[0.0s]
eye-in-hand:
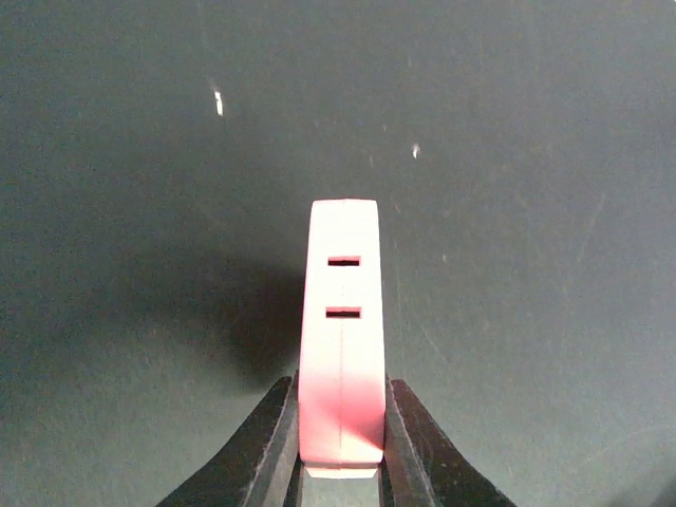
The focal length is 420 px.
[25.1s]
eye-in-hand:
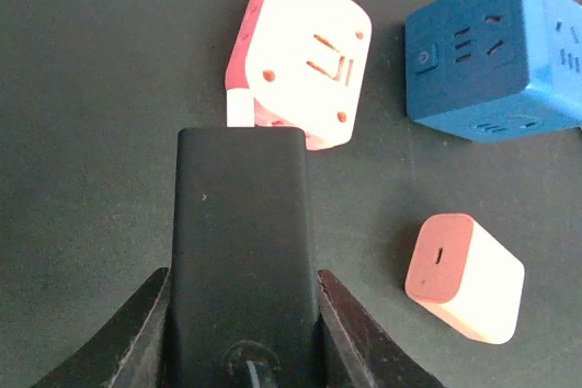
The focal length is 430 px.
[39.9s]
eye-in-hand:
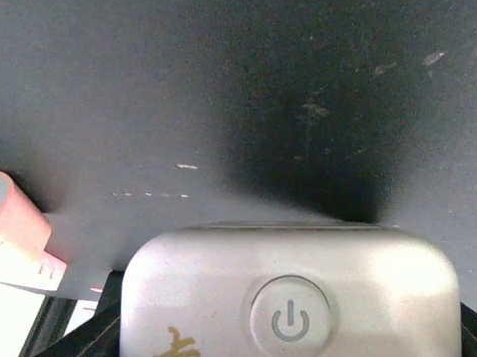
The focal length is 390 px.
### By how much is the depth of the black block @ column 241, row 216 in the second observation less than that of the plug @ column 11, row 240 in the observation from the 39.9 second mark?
4.5 centimeters.

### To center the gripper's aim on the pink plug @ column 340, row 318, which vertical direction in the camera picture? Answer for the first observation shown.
Up.

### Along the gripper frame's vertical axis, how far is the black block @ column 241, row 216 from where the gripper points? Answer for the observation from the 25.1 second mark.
2.3 centimeters up.

